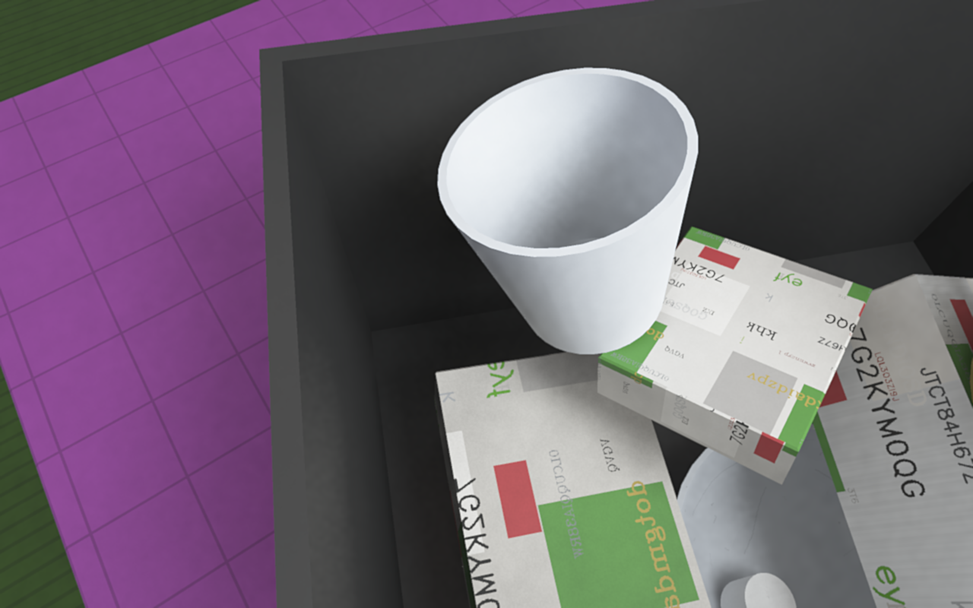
Operator: Verify: the surface at (332,178) has smaller depth from the camera than the surface at (204,293). Answer yes or no.
Robot: yes
Operator: Does the box at pixel (737,351) appear closer to the camera than the surface at (542,493) in this picture? Answer yes or no.
Robot: yes
Operator: Guess how far the surface at (705,375) is from the lens. Measure in m. Digits only.
Robot: 0.248
Operator: Is the gap between the camera and the cup at pixel (575,191) smaller than 0.6 m? Answer yes or no.
Robot: yes
Operator: So how far away from us is the surface at (820,521) in this picture? Measure in m. Digits only.
Robot: 0.367
Operator: The surface at (723,395) — depth? Measure in m. Digits only.
Robot: 0.242
Operator: Estimate the true distance between the box at pixel (737,351) and the cup at pixel (575,191). Measure in m. Digits only.
Robot: 0.090
Operator: What depth would a depth sensor at the camera report for the surface at (703,530)? Measure in m. Digits only.
Robot: 0.359
